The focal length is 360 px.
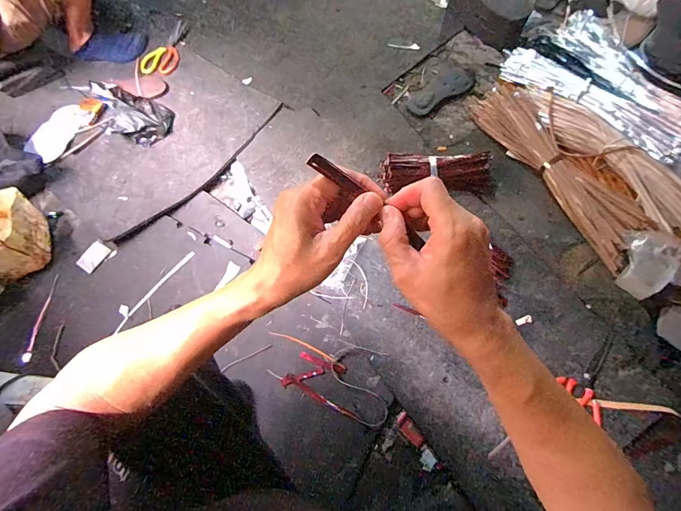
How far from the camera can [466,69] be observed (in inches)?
41.66

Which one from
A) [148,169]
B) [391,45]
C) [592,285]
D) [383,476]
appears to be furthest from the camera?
[391,45]

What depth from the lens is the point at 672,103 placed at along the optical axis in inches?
35.47

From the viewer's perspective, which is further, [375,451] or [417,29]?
[417,29]

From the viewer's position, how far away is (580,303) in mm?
748

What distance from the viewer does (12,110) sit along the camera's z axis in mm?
1106

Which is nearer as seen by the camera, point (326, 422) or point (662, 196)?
point (326, 422)

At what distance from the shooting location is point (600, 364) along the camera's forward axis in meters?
0.685

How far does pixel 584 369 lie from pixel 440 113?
0.705m

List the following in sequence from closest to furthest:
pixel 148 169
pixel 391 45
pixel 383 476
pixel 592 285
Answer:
pixel 383 476, pixel 592 285, pixel 148 169, pixel 391 45

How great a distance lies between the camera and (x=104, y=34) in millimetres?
1184

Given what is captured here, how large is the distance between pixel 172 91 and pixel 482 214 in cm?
98.3

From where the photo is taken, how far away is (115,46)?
3.909ft

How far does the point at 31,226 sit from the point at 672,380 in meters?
1.382

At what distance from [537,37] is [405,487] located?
4.074ft

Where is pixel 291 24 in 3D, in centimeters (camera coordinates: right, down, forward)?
(-16.5, -77.2, 120.0)

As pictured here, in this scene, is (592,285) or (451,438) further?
(592,285)

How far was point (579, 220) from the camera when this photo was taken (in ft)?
2.719

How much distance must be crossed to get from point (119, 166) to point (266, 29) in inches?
25.65

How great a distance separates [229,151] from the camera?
99.0 cm

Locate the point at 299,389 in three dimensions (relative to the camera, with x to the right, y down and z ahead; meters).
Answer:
(-0.084, 0.272, 0.732)

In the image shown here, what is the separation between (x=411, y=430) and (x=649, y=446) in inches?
16.22

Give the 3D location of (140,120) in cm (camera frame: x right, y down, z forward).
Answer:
(-57.1, -38.7, 102.8)
